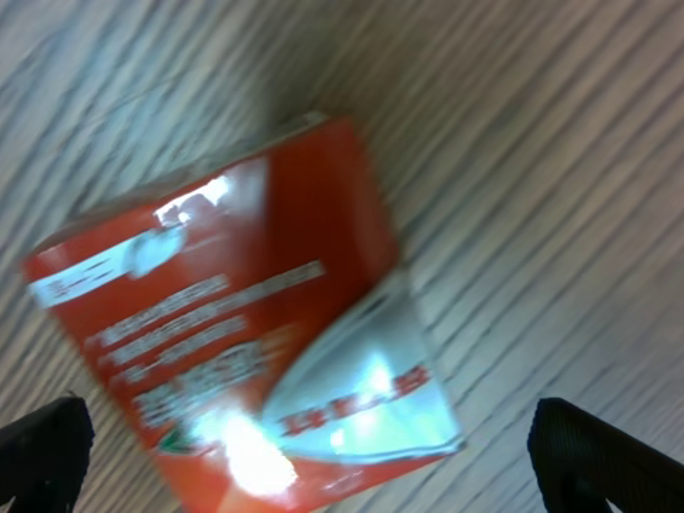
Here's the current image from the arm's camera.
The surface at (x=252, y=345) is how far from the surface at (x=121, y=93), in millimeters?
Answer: approx. 67 millimeters
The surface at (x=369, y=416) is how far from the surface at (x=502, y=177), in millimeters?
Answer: approx. 73 millimeters
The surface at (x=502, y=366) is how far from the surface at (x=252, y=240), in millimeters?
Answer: approx. 97 millimeters
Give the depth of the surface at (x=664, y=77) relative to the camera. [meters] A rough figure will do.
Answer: approx. 0.13 meters
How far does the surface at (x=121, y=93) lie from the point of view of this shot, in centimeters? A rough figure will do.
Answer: approx. 11 centimeters
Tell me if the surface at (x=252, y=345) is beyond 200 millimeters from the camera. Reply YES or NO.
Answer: NO
